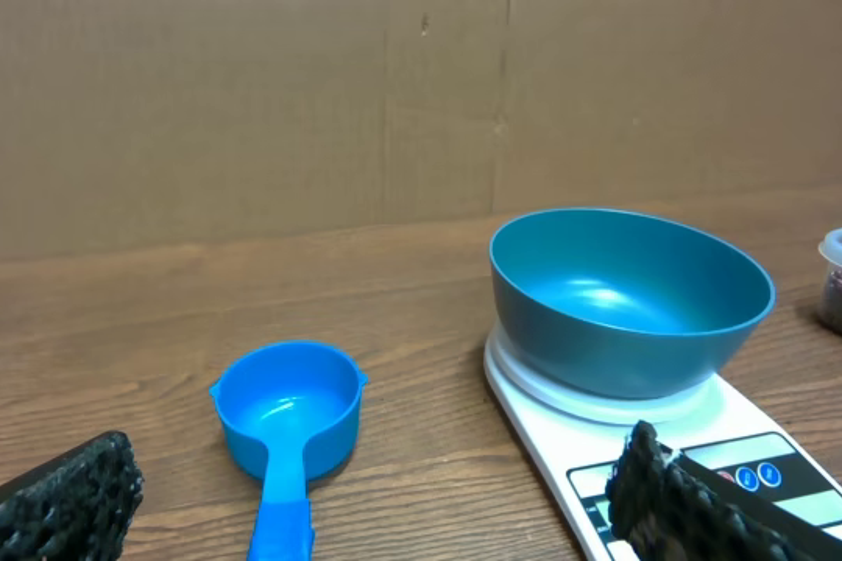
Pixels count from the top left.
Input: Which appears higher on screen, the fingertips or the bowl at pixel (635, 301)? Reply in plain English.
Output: In the camera image, the bowl at pixel (635, 301) appears higher than the fingertips.
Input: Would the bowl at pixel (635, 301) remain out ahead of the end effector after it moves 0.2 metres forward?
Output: Yes
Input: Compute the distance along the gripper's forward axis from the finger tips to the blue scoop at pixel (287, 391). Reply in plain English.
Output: 0.205 metres along the approach axis.
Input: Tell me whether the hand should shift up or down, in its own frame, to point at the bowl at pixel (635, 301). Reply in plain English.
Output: Move the gripper down.
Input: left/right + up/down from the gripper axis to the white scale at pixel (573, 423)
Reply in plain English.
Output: It's 0.115 metres right and 0.140 metres down.
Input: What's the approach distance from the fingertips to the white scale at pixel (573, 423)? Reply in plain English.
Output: 0.168 metres or so.
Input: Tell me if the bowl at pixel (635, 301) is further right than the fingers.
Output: Yes
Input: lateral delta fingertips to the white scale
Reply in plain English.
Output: It's 0.115 metres right.
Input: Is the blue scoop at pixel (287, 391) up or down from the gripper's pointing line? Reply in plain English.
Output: Go down.
